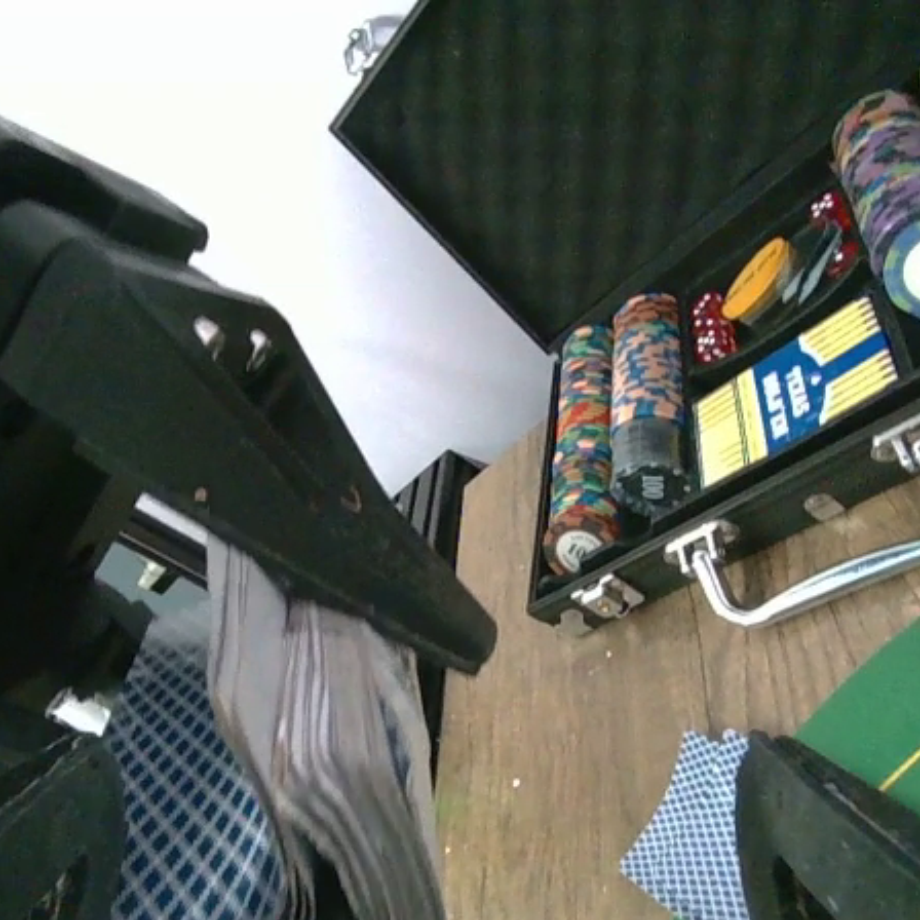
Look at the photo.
To get the black case near 598,152 straight ahead of the gripper, up or down in its camera view? up
What forward distance along the gripper's pointing direction separates the fingertips from the black case near 598,152 in metres? 0.433
Tell me whether the black case near 598,152 sits left of the fingers. Reply YES or NO. NO
